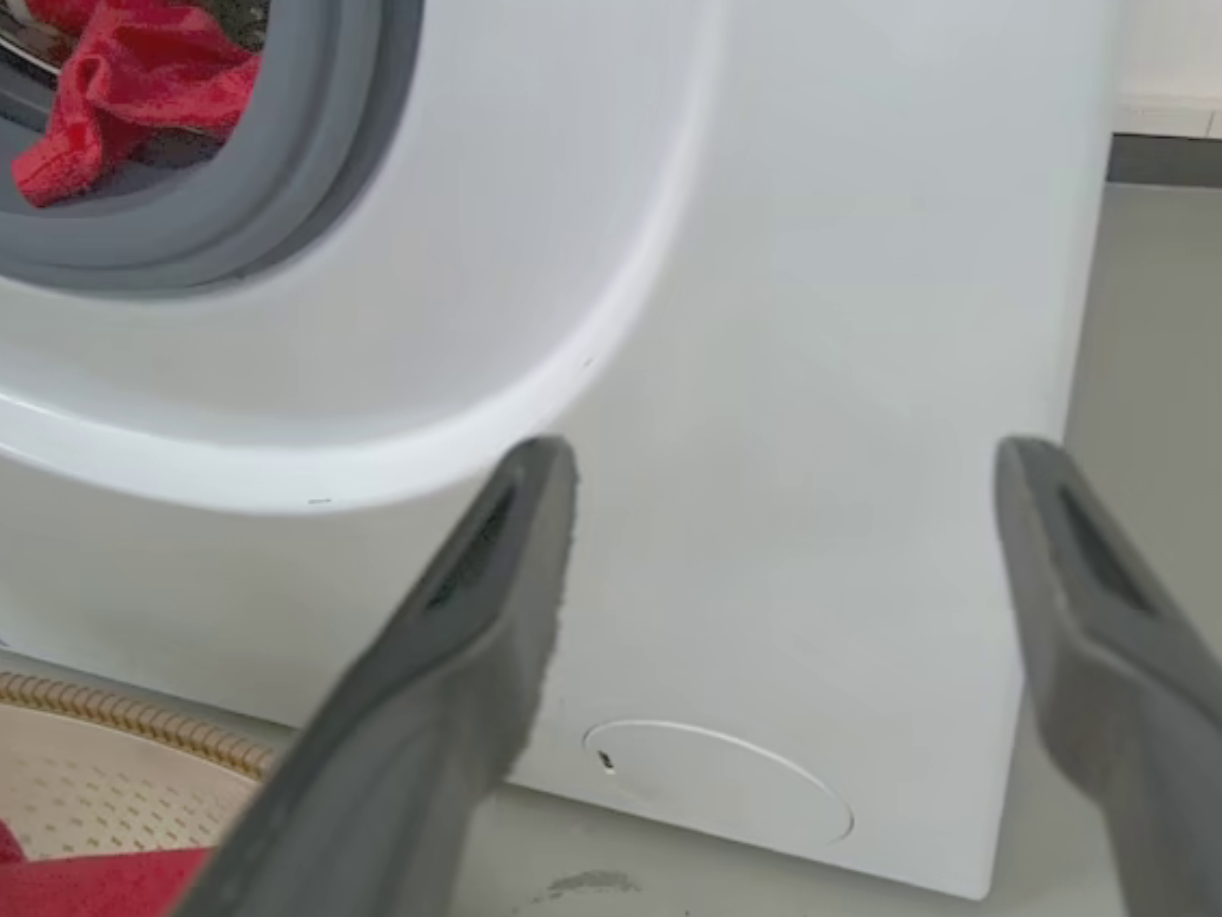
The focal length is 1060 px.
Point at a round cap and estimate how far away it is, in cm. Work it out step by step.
Position in the image: (721, 777)
Edge pixels: (585, 741), (852, 823)
Apparent span = √((852 - 585)² + (823 - 741)²) = 279 px
Real span ≈ 11.5 cm
Distance = focal length × real span / apparent span = 1060 × 11.5 / 279 = 43.7 cm
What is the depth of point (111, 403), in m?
0.386
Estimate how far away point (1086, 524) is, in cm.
9.7
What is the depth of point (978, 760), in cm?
36.5
